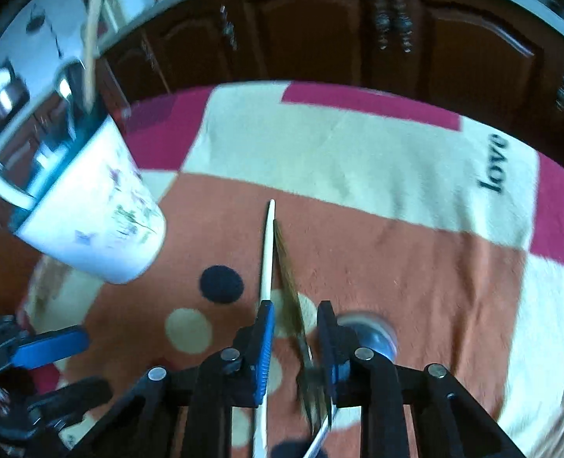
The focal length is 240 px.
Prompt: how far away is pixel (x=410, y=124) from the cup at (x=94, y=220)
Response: 24.0 cm

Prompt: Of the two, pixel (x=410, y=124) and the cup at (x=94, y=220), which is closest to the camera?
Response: the cup at (x=94, y=220)

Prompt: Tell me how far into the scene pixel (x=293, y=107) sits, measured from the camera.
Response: 20.0 cm

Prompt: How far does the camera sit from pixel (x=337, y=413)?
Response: 10.2 cm

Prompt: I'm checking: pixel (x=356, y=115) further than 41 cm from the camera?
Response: nope

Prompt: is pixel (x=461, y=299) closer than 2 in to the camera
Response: nope

